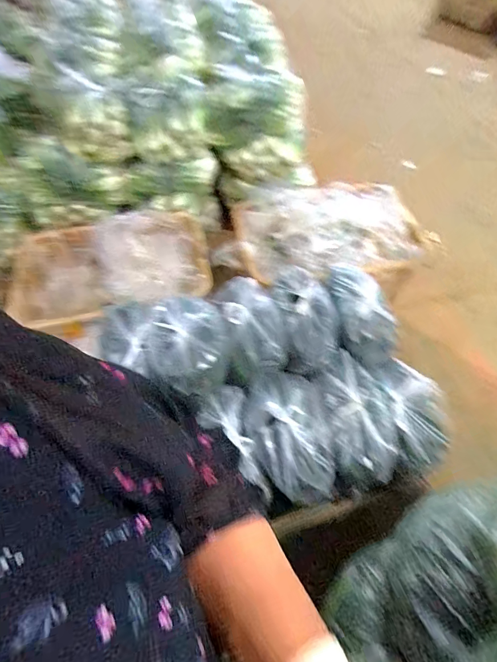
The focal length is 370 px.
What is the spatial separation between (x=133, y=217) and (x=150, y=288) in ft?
1.04

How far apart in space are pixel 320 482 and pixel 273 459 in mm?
127

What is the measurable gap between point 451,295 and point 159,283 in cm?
131.1

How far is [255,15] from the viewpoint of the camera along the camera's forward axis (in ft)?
5.31

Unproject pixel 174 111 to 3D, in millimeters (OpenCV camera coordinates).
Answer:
(-283, -842, 1400)

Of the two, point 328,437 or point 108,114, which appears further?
point 108,114

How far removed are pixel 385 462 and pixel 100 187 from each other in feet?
4.85

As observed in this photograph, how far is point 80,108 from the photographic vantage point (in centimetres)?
124.8

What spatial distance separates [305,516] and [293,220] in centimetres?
104.7

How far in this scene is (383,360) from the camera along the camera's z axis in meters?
1.10

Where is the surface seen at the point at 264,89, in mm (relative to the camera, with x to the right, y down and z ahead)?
(64, -981, 1482)

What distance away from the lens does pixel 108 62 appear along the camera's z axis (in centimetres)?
136.0

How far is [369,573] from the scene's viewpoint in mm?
712

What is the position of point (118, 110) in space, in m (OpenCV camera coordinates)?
(-0.473, -0.803, 1.332)

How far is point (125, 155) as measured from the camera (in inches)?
58.26

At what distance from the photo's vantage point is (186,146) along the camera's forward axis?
1.48 m

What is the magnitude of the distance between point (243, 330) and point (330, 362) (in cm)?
26.4

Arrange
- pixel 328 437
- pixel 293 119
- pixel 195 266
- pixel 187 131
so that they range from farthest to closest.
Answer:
pixel 293 119 > pixel 187 131 > pixel 195 266 > pixel 328 437

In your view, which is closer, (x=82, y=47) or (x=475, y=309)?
(x=82, y=47)

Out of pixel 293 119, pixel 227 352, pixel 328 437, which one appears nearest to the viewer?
pixel 328 437

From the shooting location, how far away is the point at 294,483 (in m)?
0.90

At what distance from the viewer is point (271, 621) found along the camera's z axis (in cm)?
23.6

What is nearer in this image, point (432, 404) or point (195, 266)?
point (432, 404)
